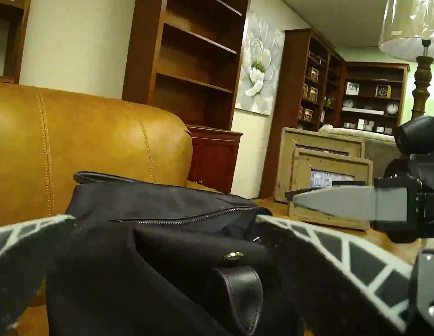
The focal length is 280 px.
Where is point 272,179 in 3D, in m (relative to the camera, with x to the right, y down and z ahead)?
(0.705, 0.149, 3.647)

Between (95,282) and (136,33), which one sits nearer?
(95,282)

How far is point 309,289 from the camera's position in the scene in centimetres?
9.0

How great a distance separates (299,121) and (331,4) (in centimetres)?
143.8

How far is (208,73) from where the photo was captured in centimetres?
247.4

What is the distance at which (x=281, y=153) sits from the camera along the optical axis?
49.61 inches

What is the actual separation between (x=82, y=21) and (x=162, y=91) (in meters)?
0.789

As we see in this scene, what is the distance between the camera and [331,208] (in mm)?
229

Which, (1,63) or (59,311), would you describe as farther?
(1,63)

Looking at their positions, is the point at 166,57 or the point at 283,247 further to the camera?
the point at 166,57

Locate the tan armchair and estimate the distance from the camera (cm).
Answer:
(37, 147), 54.2 cm

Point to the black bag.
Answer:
[157,318]

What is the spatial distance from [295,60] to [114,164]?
3206mm

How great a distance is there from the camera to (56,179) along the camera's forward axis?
0.557m

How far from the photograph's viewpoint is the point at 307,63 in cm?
335.7

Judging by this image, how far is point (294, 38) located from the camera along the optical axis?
3336 millimetres

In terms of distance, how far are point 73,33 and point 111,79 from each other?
38.6 cm

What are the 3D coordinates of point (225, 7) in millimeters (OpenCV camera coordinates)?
(94, -1249, 2069)

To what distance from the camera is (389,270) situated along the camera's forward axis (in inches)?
2.92
